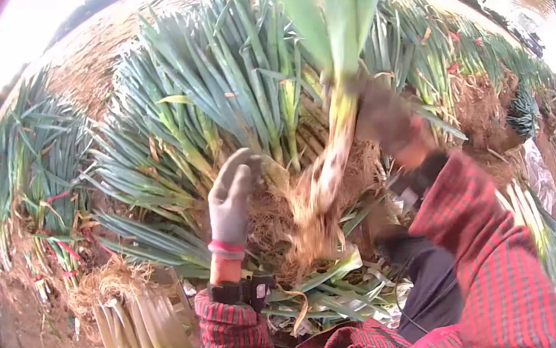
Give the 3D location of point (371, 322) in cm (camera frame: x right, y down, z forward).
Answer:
(23.7, 39.2, 47.4)

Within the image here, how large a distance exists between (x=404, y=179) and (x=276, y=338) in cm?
74.4

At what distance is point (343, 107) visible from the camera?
0.285 metres

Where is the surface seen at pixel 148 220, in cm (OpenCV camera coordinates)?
(-52.3, 16.6, 79.6)

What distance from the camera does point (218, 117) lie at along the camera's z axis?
2.306ft

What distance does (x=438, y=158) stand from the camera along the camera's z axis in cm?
26.5

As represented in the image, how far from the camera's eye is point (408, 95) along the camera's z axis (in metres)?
0.888

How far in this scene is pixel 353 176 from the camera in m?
0.744

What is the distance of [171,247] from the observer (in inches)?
30.52

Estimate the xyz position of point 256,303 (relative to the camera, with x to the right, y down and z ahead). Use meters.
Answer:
(-0.040, 0.201, 0.320)

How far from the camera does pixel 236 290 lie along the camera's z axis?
30.6cm

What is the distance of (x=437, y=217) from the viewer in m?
0.243

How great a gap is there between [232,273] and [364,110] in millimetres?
301

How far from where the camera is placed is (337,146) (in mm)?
317

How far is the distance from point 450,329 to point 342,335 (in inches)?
10.45

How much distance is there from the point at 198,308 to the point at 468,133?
4.959 ft
